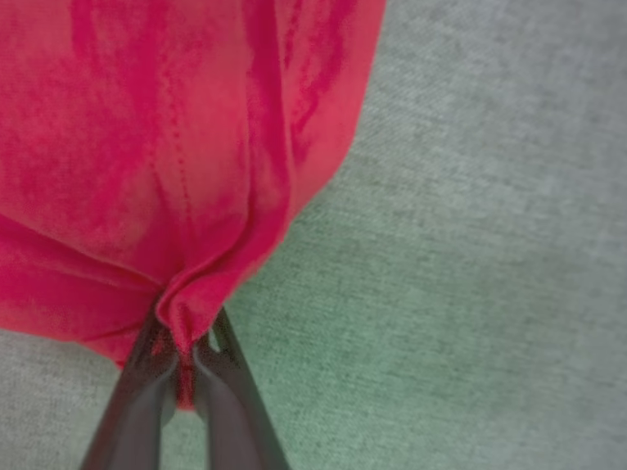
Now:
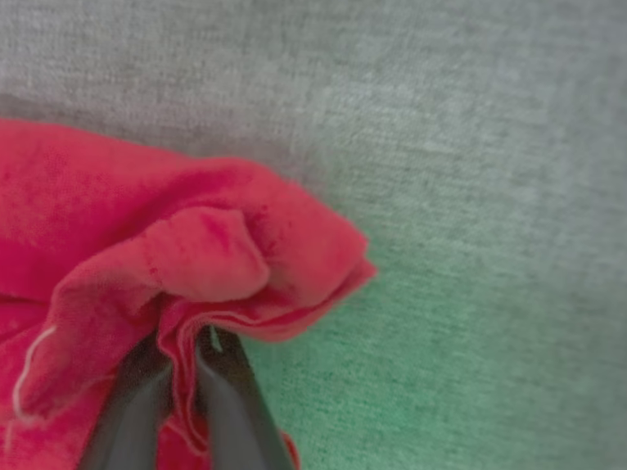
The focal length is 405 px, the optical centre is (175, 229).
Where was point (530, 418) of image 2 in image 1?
[495, 233]
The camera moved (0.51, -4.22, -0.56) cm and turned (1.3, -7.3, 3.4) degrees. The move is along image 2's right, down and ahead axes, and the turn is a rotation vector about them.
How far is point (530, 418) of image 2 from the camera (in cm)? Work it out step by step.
In image 1: (495, 233)
Lens distortion: too large to triangulate
Estimated depth ≈ 8.3 cm
